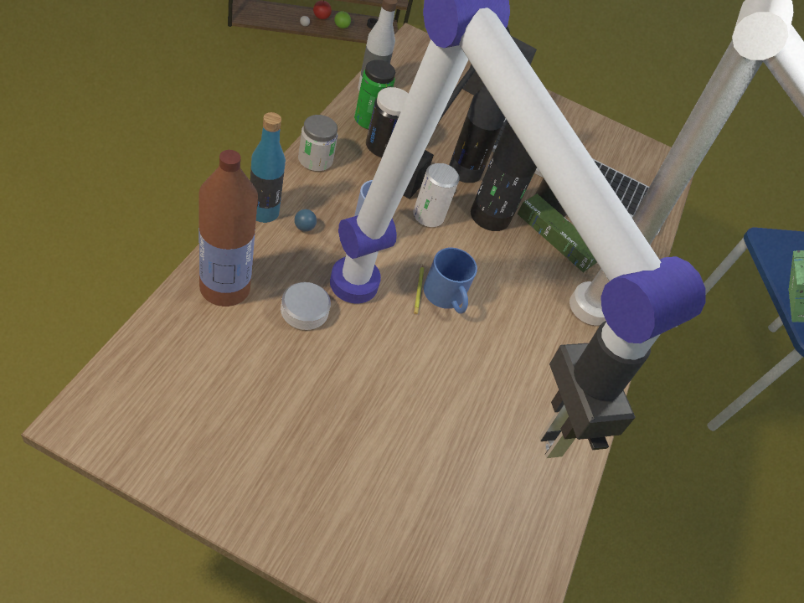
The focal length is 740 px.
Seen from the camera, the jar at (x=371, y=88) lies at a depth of 1.55m.
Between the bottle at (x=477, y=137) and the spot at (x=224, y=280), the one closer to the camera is the spot at (x=224, y=280).
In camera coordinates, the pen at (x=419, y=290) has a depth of 1.39m.
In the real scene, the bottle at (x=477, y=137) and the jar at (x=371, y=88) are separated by 0.25m, point to point.
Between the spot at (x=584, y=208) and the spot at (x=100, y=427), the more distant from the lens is the spot at (x=100, y=427).
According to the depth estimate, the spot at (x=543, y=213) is 1.55m from the camera.
